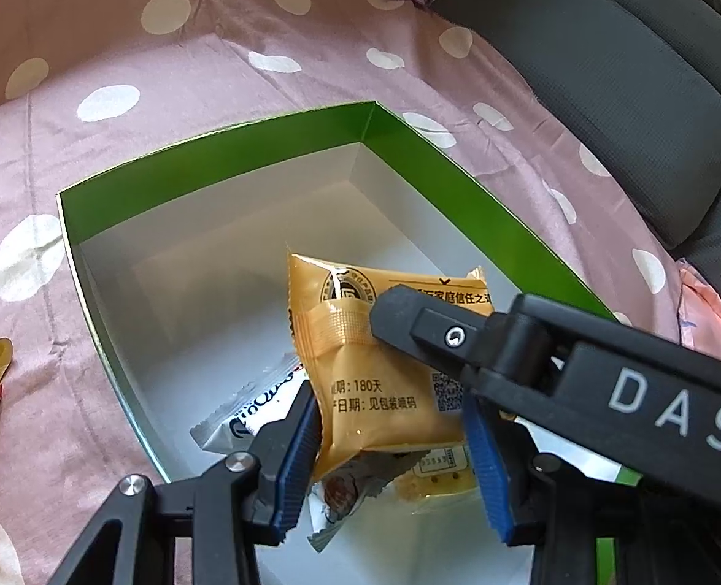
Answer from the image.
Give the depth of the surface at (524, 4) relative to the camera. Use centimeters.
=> 50.5 centimeters
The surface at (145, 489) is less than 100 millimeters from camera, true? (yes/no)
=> yes
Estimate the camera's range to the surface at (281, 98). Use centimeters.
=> 33.0 centimeters
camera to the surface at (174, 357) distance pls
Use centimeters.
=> 17.1 centimeters
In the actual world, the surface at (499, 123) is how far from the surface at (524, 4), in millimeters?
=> 311 millimeters
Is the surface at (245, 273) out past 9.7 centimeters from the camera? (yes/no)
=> yes
